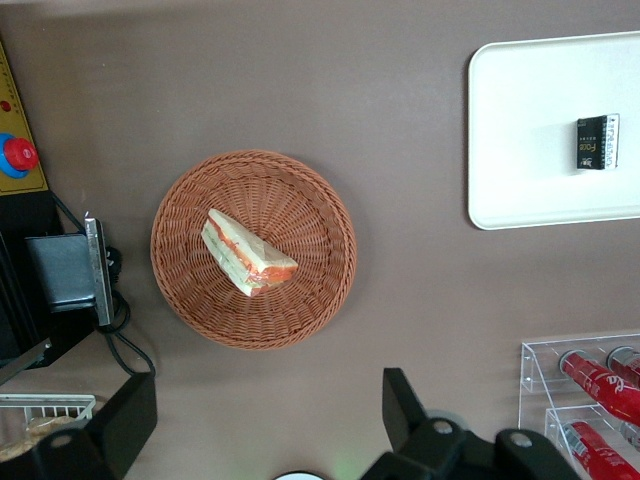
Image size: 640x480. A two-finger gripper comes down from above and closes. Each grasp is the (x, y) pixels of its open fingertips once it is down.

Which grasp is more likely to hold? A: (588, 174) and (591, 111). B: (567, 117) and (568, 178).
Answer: A

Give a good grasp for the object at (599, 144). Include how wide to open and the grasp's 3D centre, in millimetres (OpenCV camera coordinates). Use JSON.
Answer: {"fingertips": [[593, 112], [595, 173]], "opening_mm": 86, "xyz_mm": [392, -147, 555]}

